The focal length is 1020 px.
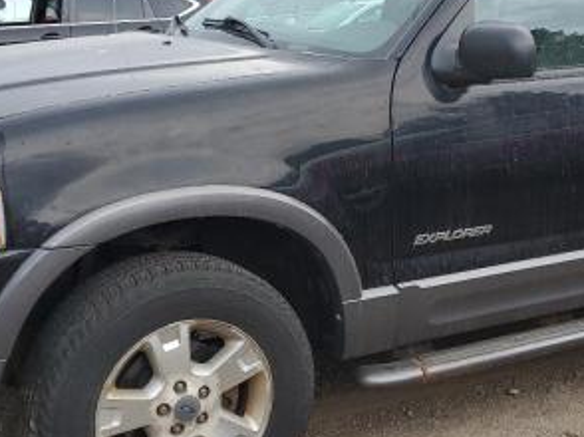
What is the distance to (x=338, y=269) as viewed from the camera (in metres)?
3.15

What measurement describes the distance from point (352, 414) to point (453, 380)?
1.69 feet

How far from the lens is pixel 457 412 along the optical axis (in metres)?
3.92

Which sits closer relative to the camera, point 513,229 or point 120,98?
point 120,98

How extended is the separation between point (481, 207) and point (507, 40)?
1.90 feet

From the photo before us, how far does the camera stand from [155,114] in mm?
2879

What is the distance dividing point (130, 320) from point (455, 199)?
1136mm

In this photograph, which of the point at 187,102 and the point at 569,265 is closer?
the point at 187,102

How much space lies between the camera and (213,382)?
2991mm

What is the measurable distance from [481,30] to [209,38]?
1132 mm

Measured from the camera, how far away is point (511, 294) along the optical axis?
3.50 meters

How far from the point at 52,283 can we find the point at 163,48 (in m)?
1.07

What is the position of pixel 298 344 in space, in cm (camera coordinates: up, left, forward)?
(-38, -2, 308)

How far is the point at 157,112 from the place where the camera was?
9.47ft

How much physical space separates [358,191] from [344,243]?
0.16 m

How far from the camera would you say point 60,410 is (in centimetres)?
279

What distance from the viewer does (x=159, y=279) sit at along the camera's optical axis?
2.88 m

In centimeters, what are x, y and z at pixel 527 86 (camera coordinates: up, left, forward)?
(45, -79, 341)

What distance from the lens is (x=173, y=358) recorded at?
2.93 m

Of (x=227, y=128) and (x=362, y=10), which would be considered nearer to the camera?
(x=227, y=128)

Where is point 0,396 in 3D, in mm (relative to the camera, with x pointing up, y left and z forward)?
(-669, 1089, 3944)
